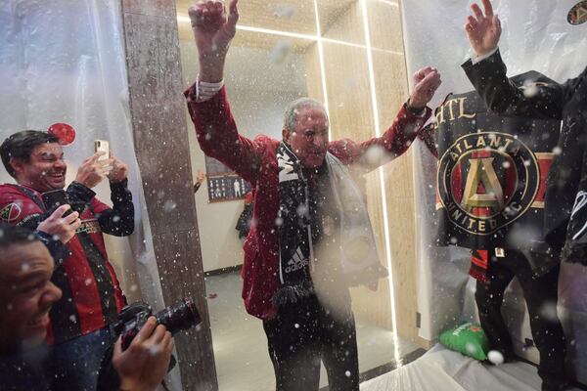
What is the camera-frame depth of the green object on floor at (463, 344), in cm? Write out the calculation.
Edge pixels: (440, 334), (488, 351)
True size across the view ~ 26.5 cm
Size in pixels = sqrt((488 - 440)**2 + (351 - 334)**2) = 51 px
Focal length ~ 320 px
Distance = focal length * true size / size in pixels = 320 * 26.5 / 51 = 166.3 cm
